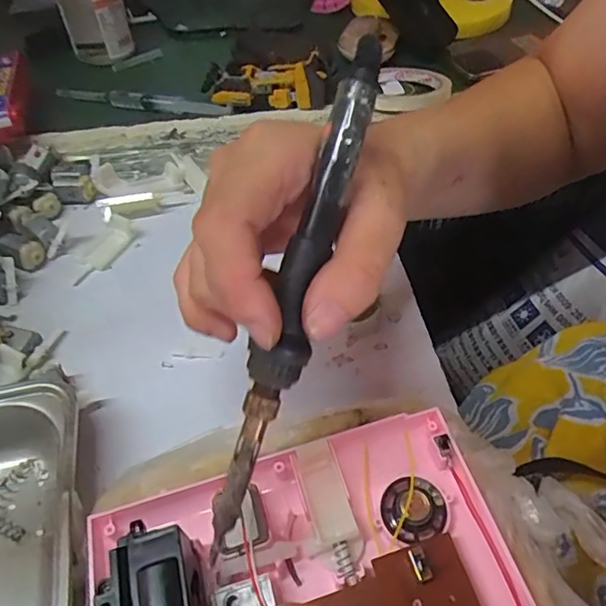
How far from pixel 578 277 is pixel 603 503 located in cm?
56.8

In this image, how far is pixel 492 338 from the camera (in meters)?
0.888

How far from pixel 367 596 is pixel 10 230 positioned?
340 millimetres

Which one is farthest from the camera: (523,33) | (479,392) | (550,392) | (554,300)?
(554,300)

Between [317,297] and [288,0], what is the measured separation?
555mm

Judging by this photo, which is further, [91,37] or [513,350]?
[513,350]

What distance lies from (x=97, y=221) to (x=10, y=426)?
0.565ft

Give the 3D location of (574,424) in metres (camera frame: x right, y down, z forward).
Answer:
(0.170, 0.076, 0.328)

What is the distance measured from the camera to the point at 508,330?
0.867 metres

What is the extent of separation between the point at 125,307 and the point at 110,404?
7.2 centimetres

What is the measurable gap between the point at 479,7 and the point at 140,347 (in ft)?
1.832

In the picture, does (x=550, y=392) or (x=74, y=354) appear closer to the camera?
(x=74, y=354)

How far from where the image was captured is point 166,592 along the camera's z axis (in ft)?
0.625

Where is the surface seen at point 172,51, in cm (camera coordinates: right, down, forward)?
(-14.4, -27.9, 58.7)

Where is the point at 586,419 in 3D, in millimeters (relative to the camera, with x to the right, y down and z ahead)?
(177, 73, 328)

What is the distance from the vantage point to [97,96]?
510 millimetres

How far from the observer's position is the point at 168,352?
334 mm

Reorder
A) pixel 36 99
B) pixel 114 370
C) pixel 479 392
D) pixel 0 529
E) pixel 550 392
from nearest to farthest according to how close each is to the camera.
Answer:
1. pixel 0 529
2. pixel 114 370
3. pixel 550 392
4. pixel 479 392
5. pixel 36 99

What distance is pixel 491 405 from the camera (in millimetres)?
395

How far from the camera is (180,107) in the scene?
19.19 inches

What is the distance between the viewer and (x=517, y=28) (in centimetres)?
59.0

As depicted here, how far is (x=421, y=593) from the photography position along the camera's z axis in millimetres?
212
